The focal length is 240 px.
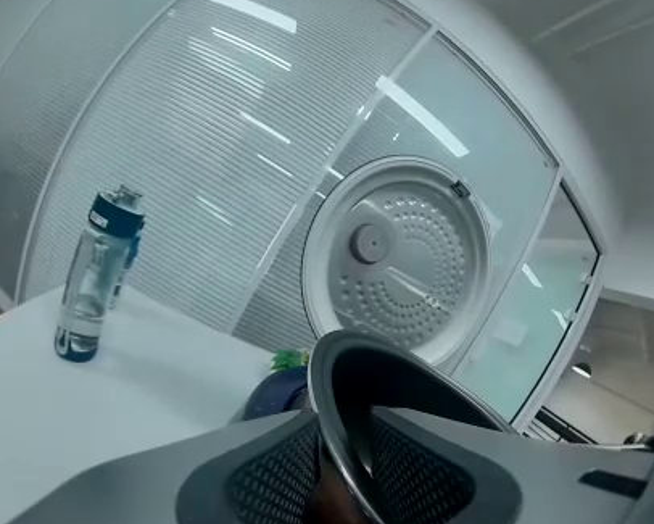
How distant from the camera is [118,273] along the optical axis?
0.292m

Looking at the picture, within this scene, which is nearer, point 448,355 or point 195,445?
point 195,445

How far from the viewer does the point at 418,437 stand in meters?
0.072

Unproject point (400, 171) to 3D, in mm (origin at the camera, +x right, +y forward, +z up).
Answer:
(79, 256, 101)

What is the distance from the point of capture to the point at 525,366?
138.9cm

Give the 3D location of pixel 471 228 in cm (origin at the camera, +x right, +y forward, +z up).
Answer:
(19.2, 29.6, 4.9)

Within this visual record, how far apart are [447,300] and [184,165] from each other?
98.6 centimetres

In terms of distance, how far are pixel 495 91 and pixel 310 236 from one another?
1517 millimetres

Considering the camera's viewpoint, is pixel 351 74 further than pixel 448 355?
Yes

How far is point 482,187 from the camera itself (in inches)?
41.11

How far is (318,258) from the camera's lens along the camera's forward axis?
9.40 inches

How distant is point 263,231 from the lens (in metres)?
0.914

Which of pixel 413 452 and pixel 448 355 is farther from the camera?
pixel 448 355

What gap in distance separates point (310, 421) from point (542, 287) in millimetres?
1860

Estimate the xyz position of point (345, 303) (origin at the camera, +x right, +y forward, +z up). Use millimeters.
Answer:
(20, 260, -45)

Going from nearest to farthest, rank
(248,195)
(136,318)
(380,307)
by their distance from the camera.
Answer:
1. (380,307)
2. (136,318)
3. (248,195)

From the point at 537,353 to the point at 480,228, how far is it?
186.9 centimetres

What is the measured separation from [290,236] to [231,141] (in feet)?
1.420

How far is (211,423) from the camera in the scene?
0.320 meters

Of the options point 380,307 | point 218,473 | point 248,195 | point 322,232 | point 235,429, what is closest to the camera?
point 218,473

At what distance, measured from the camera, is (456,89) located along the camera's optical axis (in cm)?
98.9

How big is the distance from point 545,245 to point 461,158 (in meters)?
0.876

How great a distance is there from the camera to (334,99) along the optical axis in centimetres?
91.2
